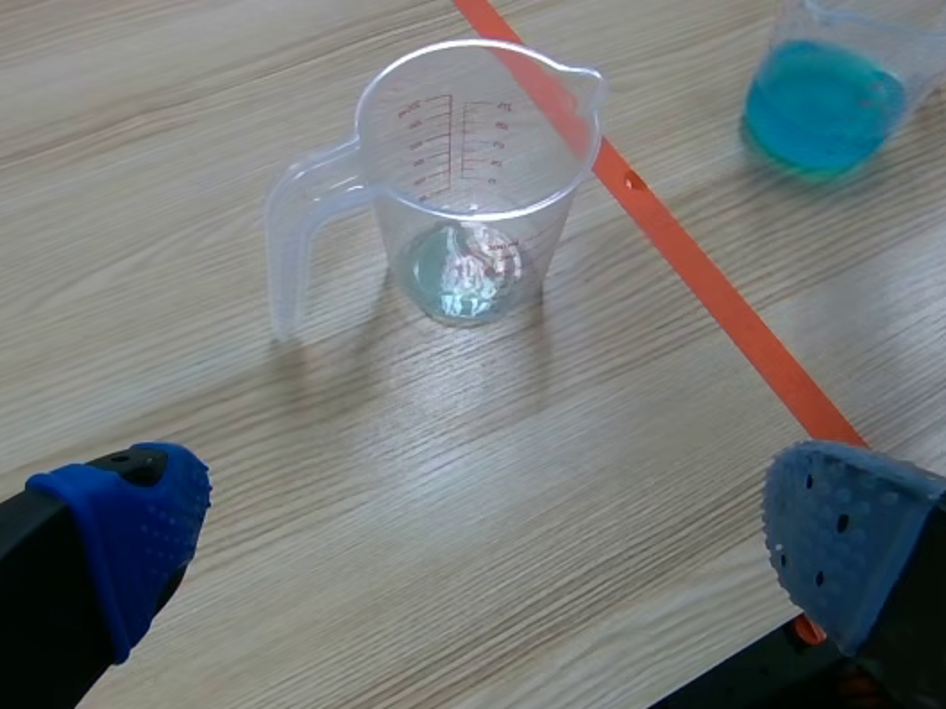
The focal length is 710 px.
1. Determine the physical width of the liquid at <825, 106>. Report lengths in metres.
Around 0.07 metres, I'd say.
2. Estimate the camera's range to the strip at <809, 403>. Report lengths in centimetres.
The camera is 32 centimetres from the strip at <809, 403>.
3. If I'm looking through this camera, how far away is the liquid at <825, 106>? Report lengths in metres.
It's 0.34 metres away.
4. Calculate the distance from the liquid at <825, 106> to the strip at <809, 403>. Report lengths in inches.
Best guess: 6 inches.
